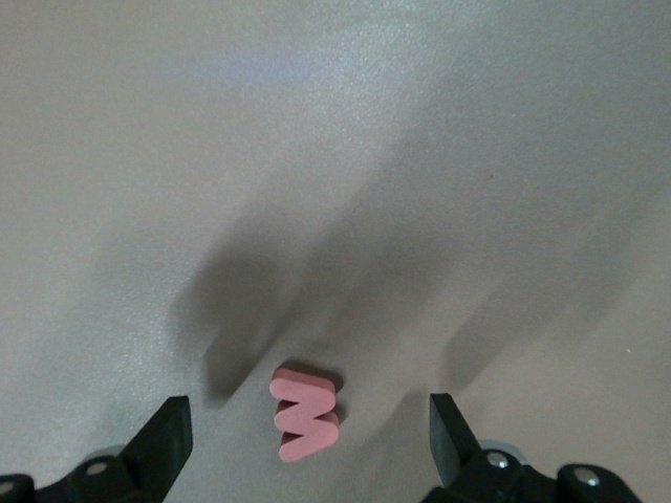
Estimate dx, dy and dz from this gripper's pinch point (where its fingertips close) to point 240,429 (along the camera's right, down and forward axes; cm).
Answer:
(-2.9, 1.2, 0.1)

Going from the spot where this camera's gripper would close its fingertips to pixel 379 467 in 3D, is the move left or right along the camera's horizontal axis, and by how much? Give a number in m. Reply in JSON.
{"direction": "right", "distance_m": 0.028}

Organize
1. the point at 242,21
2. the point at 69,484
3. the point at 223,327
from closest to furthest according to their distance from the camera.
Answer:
the point at 69,484 → the point at 242,21 → the point at 223,327

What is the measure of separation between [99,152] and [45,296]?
59mm

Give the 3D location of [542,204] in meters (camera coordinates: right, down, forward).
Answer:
(0.076, -0.018, 0.150)

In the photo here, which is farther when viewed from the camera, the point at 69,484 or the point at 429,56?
the point at 429,56

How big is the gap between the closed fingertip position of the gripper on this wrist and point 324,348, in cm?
2.4

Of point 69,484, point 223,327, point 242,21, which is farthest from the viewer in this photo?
point 223,327

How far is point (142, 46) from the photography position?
13.7cm

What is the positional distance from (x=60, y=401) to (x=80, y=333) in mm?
31

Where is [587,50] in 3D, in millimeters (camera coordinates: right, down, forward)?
(87, -71, 140)

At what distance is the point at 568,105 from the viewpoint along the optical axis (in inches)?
5.65

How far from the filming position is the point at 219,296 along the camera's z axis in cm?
15.4

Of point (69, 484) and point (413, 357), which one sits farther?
point (413, 357)

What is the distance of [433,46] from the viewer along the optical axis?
13.9 centimetres

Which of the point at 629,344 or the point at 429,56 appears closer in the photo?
the point at 429,56

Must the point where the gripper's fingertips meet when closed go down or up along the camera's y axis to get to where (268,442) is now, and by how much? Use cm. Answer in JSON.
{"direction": "down", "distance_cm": 1.8}

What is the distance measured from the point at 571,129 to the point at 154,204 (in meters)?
0.154

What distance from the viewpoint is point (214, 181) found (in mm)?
146

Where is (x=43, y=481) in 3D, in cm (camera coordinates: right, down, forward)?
(-12.2, 9.5, 16.7)

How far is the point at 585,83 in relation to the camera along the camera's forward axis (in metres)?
0.142

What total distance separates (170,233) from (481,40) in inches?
5.13

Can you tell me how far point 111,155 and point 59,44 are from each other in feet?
0.129

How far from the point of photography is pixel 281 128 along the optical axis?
14.3 cm

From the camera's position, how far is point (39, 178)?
14.5 centimetres

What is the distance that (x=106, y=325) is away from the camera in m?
0.155

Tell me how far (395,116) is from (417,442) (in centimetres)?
13.0
